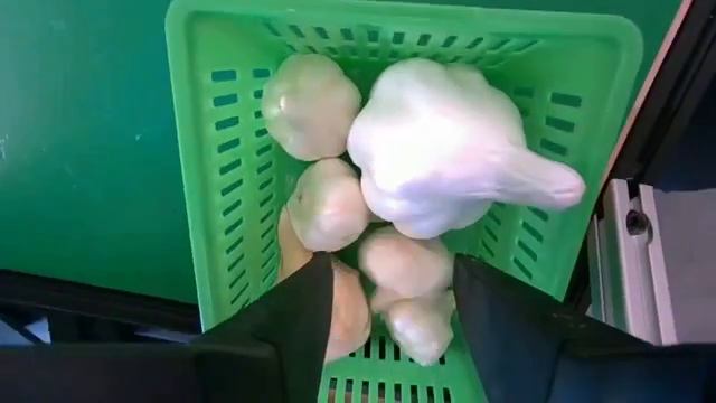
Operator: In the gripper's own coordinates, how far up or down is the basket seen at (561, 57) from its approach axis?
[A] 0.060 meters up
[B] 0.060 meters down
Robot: [A]
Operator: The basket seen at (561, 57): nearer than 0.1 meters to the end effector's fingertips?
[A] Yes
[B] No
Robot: [A]
